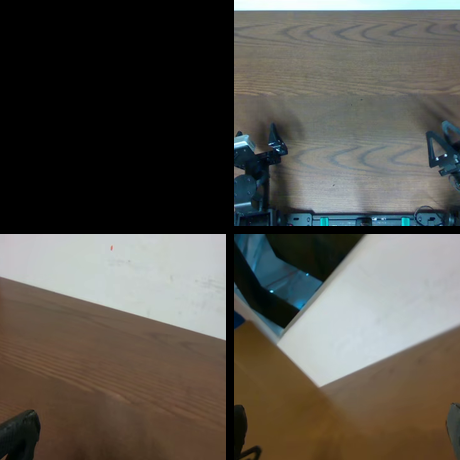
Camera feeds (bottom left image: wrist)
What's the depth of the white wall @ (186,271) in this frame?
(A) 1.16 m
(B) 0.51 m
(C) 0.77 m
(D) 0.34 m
B
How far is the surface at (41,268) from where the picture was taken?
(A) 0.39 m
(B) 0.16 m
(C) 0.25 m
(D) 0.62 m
D
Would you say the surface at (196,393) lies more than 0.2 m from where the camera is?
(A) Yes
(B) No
A
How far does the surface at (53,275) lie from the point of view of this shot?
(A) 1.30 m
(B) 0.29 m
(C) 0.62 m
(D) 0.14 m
C
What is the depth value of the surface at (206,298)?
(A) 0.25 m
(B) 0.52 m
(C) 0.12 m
B
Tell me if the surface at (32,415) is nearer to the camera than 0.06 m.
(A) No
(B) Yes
A
